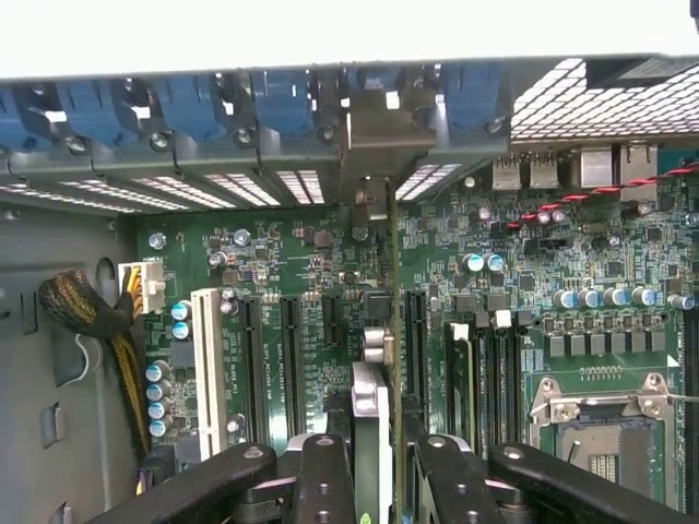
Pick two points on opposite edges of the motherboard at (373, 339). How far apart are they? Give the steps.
Actual span ~ 27.7 cm
Edge pixels: (145, 337), (686, 342)
Span in the image = sqrt((686 - 145)**2 + (342 - 337)**2) = 541 px
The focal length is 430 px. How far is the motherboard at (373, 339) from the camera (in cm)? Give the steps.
Distance from the camera = focal length * actual span / span in the image = 430 * 27.7 / 541 = 22.0 cm
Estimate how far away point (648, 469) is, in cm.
22.1
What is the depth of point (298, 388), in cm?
21.5
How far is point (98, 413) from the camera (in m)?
0.185
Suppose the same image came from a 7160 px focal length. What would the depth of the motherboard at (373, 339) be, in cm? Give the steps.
Distance from the camera = focal length * actual span / span in the image = 7160 * 27.7 / 541 = 366.6 cm
